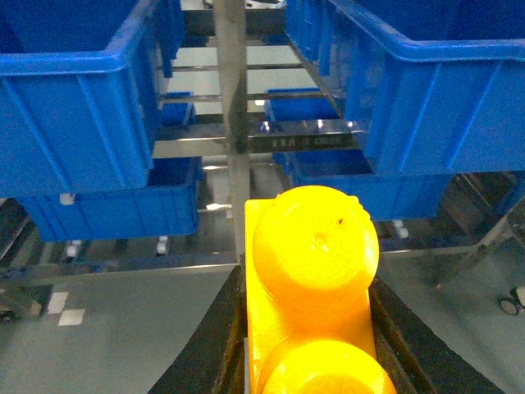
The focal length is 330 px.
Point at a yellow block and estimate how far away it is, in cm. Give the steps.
Location: (312, 248)
Opposite edges: (247, 294), (367, 289)
Apparent size = sqrt((367 - 247)^2 + (294 - 289)^2) = 120 px
Real size ≈ 2.8 cm
Distance = focal length * real size / apparent size = 330 * 2.8 / 120 = 7.7 cm
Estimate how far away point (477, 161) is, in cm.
44.2
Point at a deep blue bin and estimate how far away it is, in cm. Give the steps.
Location: (157, 209)
Opposite edges: (23, 205), (195, 195)
Apparent size = sqrt((195 - 23)^2 + (205 - 195)^2) = 172 px
Real size ≈ 41.5 cm
Distance = focal length * real size / apparent size = 330 * 41.5 / 172 = 79.6 cm
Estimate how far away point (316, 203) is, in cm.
7.4
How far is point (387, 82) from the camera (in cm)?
37.8
